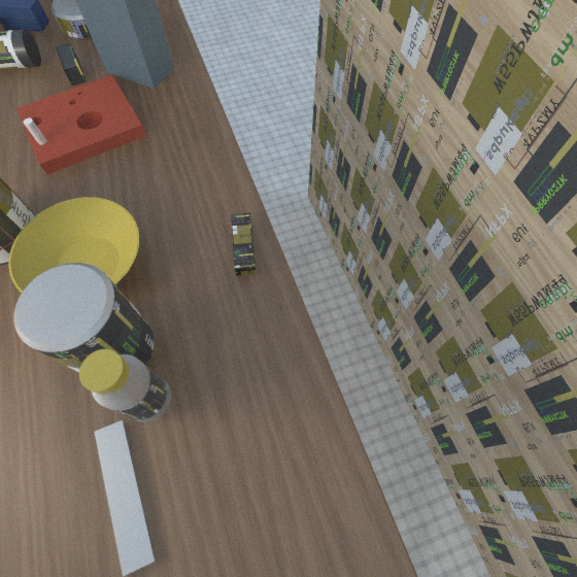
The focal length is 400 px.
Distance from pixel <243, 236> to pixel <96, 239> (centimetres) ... 16.8
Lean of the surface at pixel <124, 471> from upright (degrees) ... 90
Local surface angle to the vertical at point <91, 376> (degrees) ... 90
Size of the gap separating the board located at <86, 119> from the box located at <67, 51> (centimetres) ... 3.1
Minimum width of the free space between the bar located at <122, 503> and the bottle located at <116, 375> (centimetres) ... 0.6
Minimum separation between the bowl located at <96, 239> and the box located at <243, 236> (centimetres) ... 9.6
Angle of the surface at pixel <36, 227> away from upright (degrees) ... 36
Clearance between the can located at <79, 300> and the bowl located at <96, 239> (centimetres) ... 0.5
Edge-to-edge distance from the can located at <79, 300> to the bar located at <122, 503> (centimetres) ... 3.6
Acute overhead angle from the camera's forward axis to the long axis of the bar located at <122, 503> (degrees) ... 23
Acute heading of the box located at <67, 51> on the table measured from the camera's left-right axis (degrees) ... 64
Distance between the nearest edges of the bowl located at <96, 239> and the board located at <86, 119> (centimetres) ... 8.9
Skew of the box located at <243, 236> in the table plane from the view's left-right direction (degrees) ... 83
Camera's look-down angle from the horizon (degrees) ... 64
